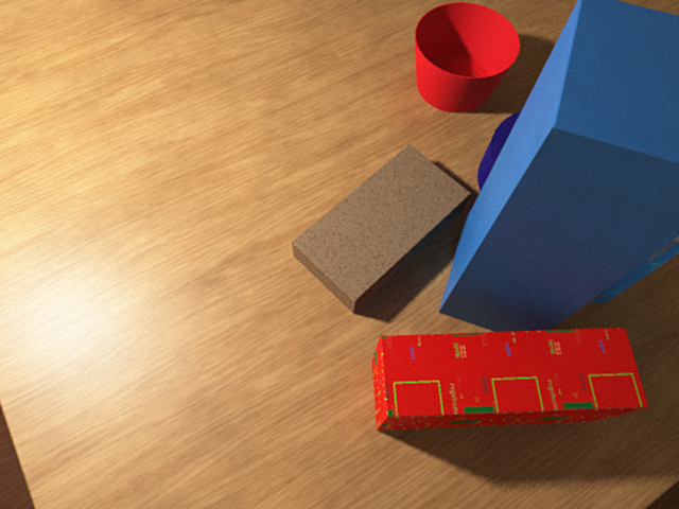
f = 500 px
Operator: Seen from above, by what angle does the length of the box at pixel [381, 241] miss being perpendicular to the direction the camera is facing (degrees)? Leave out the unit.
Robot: 45
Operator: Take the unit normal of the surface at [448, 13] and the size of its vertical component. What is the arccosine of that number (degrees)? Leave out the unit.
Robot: 80
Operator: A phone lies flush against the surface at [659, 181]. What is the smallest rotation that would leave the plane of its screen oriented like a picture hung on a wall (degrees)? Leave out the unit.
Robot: 0
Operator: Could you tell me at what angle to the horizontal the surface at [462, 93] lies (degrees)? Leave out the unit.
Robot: 79
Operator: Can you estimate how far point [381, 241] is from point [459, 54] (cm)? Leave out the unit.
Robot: 28
